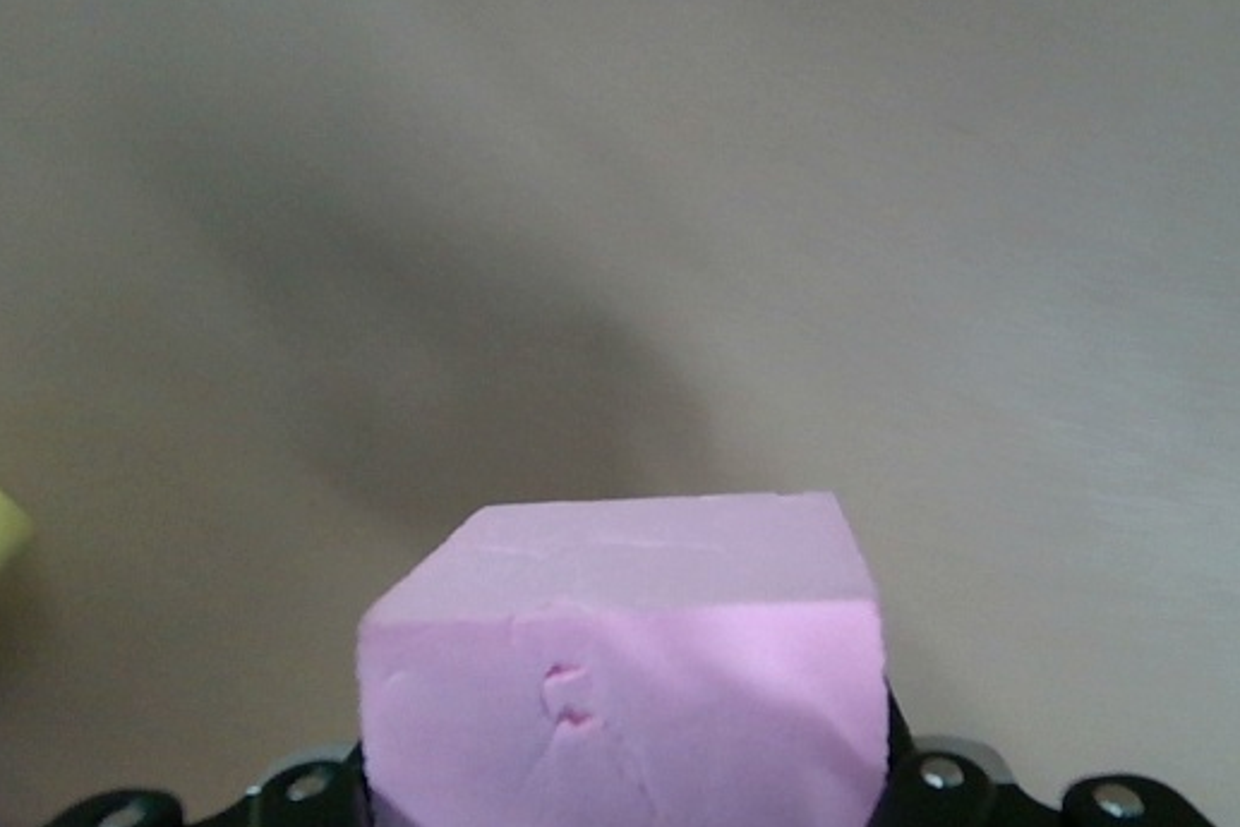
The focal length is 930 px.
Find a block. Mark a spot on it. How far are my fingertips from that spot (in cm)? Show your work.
Where the fingertips would meet: pixel (651, 674), depth ≈ 16.4 cm
Block: pixel (624, 703), depth ≈ 11.7 cm
Forward = object depth - fingertip depth = 11.7 - 16.4 = -4.7 cm
Right of the fingertips ≈ 0.0 cm
Down from the fingertips ≈ -1.3 cm
Total distance = √(forward² + right² + down²) = √((-4.7)² + 0.0² + (-1.3)²) = 4.9 cm
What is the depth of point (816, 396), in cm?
25.9
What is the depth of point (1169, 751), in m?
0.25
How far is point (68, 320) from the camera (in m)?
0.28
